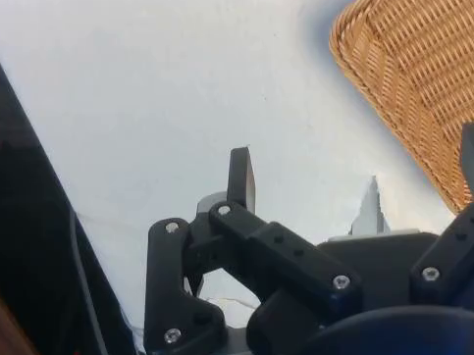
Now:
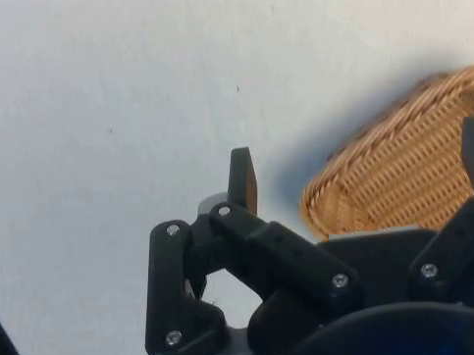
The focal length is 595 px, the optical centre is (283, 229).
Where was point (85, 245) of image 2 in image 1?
[124, 77]
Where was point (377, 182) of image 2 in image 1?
[410, 27]
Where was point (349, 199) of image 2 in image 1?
[381, 45]
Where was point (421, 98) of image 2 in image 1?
out of view
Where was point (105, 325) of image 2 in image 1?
[141, 162]
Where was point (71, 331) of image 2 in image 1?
[109, 166]
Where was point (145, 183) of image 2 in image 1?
[183, 14]
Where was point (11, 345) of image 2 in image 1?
[54, 175]
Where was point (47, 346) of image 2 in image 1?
[87, 179]
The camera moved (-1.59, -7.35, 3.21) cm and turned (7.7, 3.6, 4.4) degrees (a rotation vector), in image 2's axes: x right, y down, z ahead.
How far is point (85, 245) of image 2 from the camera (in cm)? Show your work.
Same point in image 1: (124, 77)
Lens distortion: small
Without the rotation = (124, 77) rotated by (-7.7, -3.6, -4.4) degrees = (79, 172)
Disparity in y = 172 - 245 = -73 px
Pixels from centre = 172 - 229 = -57 px
Depth = (focal length × move down - pixels from centre × move ahead) / disparity = (595 × (-7.35) - (-57) × 3.21) / (-73) = (-4373.25 - (-182.97)) / (-73) = -4190.28 / (-73) = 57.4 cm
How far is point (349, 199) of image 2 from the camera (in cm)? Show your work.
Same point in image 1: (381, 45)
Lens distortion: small
Without the rotation = (381, 45) rotated by (-7.7, -3.6, -4.4) degrees = (330, 125)
Disparity in y = 125 - 199 = -74 px
Pixels from centre = 125 - 229 = -104 px
Depth = (focal length × move down - pixels from centre × move ahead) / disparity = (595 × (-7.35) - (-104) × 3.21) / (-74) = (-4373.25 - (-333.84)) / (-74) = -4039.41 / (-74) = 54.6 cm
